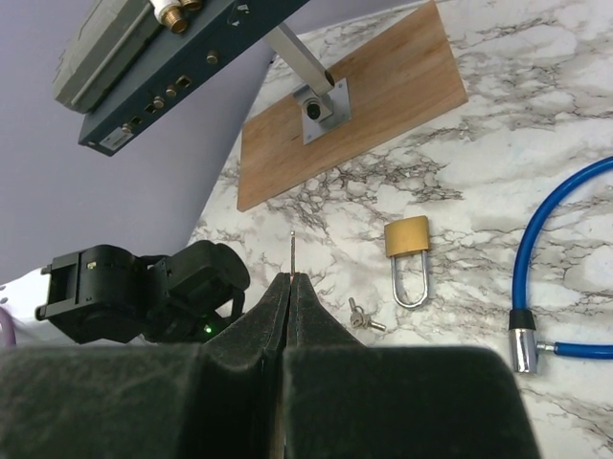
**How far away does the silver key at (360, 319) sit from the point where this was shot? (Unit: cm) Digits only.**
48.4

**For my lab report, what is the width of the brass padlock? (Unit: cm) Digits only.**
4.5

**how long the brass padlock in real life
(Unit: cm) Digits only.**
11.4

